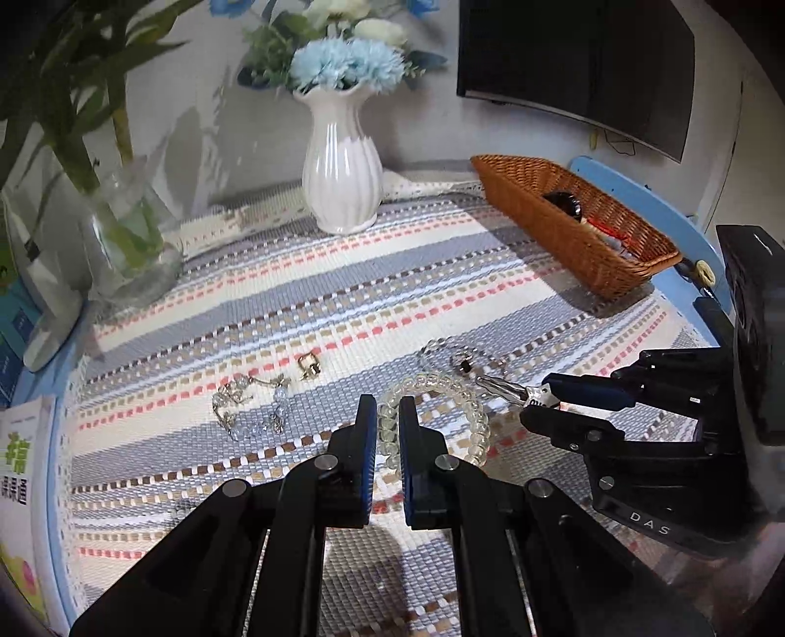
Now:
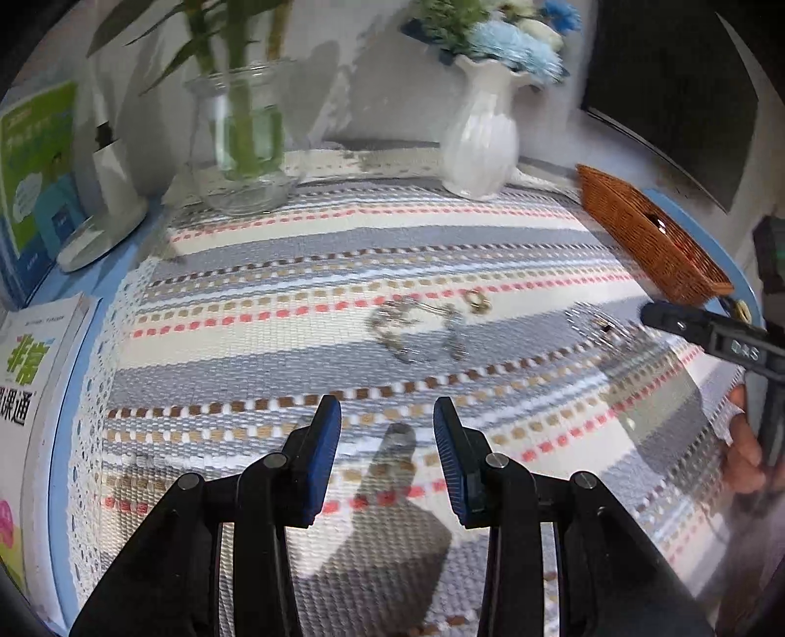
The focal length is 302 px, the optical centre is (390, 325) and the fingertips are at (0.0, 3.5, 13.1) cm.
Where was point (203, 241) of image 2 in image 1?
[116, 337]
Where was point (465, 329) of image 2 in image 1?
[289, 400]
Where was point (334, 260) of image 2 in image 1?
[199, 344]
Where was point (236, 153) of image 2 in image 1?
[123, 252]
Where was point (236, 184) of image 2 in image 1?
[132, 278]
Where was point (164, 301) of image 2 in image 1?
[93, 398]
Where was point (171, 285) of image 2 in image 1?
[97, 383]
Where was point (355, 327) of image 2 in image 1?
[205, 409]
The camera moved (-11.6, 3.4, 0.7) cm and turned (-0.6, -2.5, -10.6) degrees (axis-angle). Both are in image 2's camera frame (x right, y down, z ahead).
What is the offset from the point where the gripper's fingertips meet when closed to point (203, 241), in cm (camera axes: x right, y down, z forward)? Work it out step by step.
Same point in image 1: (116, 337)
Lens distortion: too large to triangulate
Estimated depth ≈ 23.6 cm
Right of the camera ≈ -17.5 cm
Down from the camera ≈ -7.9 cm
Offset = (right, down, depth) - fingertips = (-17.5, -7.9, 23.6) - (0.0, 3.5, 13.1) = (-17.5, -11.4, 10.5) cm
Between the fingers? no
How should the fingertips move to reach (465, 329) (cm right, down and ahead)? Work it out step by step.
Same point in image 1: (289, 400)
Lens distortion: small
Corrected for the turn = (289, 400) rotated by (0.6, 2.5, 10.6) degrees = (292, 377)
Parallax in x = 292 - 465 = -173 px
Pixels from centre = 292 - 390 = -98 px
Depth = (focal length · move right - pixels from centre · move ahead) / parallax = (302 · (-11.6) - (-98) · 0.7) / (-173) = (-3503.2 - (-68.6)) / (-173) = -3434.6 / (-173) = 19.9 cm
Right of the camera = (x - centre x) · depth / focal length = (465 - 390) · 19.9 / 302 = 4.9 cm
Down from the camera = (y - centre y) · depth / focal length = (329 - 325) · 19.9 / 302 = 0.3 cm
Offset = (right, down, depth) - fingertips = (4.9, 0.3, 19.9) - (0.0, 3.5, 13.1) = (4.9, -3.2, 6.8) cm
Between the fingers? no
